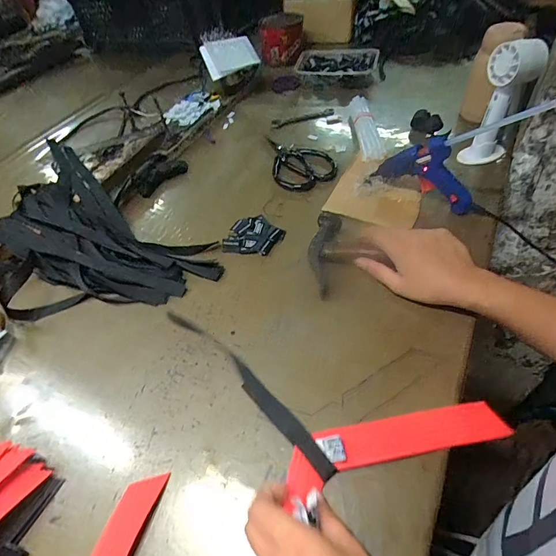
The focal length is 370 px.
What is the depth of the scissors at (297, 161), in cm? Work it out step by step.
Edge pixels: (266, 137), (335, 177)
Physical size across the view: about 13.5 cm
Size in the image = sqrt((335 - 266)^2 + (177 - 137)^2) = 80 px
Distance from the camera = focal length * physical size / size in the image = 370 * 13.5 / 80 = 62.4 cm
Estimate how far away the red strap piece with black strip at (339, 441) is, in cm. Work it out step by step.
Edge pixels: (169, 320), (495, 413)
Physical size across the view: about 32.3 cm
Size in the image = sqrt((495 - 169)^2 + (413 - 320)^2) = 339 px
Distance from the camera = focal length * physical size / size in the image = 370 * 32.3 / 339 = 35.3 cm
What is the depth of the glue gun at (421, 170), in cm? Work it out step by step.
Edge pixels: (371, 176), (448, 145)
Physical size across the view: about 11.3 cm
Size in the image = sqrt((448 - 371)^2 + (176 - 145)^2) = 83 px
Distance from the camera = focal length * physical size / size in the image = 370 * 11.3 / 83 = 50.4 cm
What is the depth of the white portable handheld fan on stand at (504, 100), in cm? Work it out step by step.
Edge pixels: (529, 38), (467, 165)
Physical size across the view: about 20.0 cm
Size in the image = sqrt((529 - 467)^2 + (165 - 38)^2) = 141 px
Distance from the camera = focal length * physical size / size in the image = 370 * 20.0 / 141 = 52.5 cm
